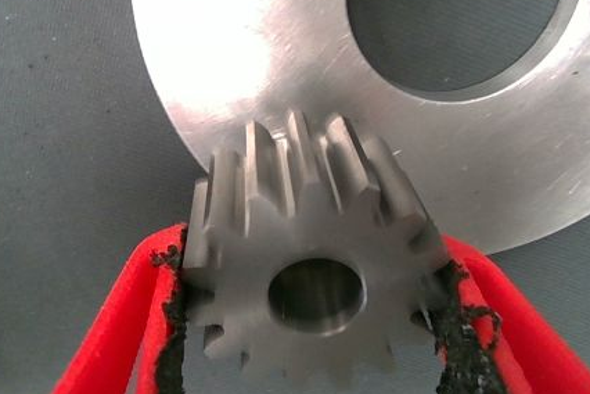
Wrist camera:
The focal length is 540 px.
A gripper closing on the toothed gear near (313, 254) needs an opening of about 0.04 m.
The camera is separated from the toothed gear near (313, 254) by 0.08 m.
